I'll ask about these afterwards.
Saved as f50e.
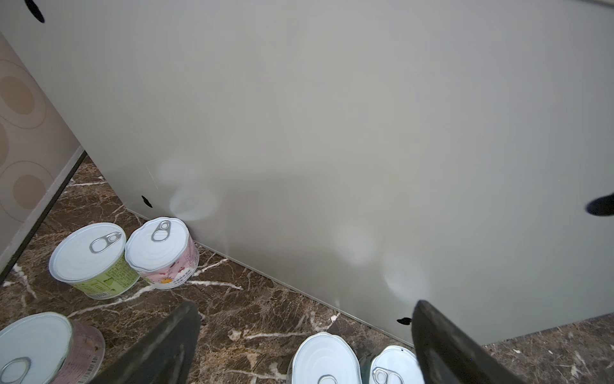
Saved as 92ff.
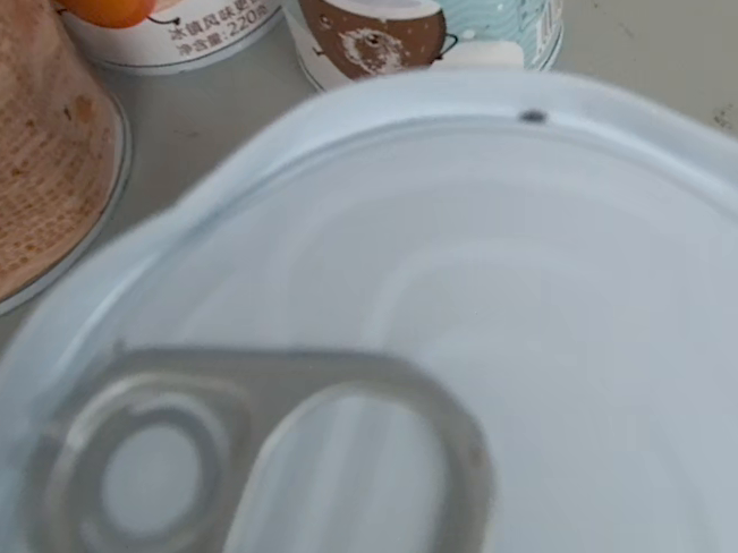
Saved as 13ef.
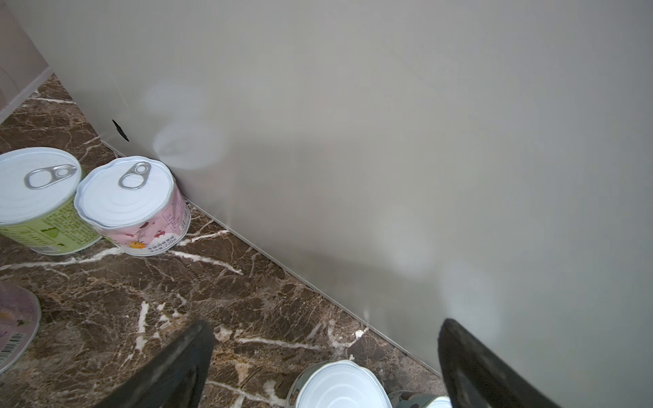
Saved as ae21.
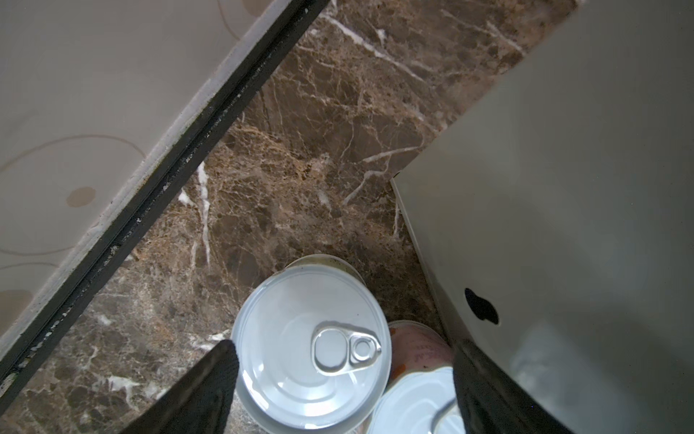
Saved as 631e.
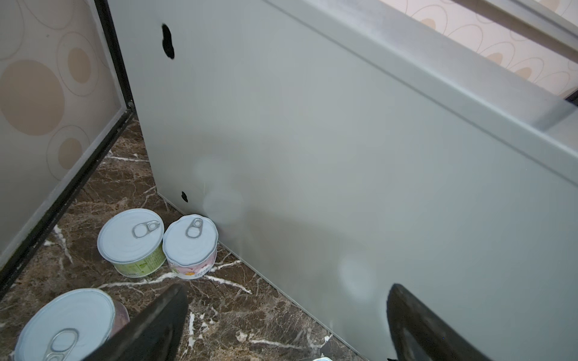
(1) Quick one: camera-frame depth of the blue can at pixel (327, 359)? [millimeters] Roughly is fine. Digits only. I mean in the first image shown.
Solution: 233
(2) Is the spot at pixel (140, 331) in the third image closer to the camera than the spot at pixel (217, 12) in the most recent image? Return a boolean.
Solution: false
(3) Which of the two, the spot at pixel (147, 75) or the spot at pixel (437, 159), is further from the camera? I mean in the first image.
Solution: spot at pixel (147, 75)
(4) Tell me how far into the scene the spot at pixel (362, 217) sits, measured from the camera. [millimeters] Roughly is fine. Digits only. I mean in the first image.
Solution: 172
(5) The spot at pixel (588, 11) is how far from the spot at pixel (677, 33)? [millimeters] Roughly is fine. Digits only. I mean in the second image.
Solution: 25
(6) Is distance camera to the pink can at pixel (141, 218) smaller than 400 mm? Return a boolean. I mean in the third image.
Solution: true
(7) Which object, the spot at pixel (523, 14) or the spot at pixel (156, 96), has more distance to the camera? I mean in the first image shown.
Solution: spot at pixel (156, 96)
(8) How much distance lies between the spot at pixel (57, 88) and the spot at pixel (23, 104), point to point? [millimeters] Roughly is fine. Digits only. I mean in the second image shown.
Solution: 13
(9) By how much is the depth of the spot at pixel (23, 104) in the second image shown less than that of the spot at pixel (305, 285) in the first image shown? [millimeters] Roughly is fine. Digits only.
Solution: 142
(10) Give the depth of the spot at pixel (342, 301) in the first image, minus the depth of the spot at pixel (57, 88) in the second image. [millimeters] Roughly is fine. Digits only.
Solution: 119
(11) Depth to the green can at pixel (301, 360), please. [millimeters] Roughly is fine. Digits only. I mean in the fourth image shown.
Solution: 114
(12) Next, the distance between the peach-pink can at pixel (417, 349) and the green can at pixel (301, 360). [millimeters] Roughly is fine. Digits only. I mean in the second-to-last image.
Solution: 62
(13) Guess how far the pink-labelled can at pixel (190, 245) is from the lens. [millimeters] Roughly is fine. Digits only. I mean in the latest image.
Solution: 295
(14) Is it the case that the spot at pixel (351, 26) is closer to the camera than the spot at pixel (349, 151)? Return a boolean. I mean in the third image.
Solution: true
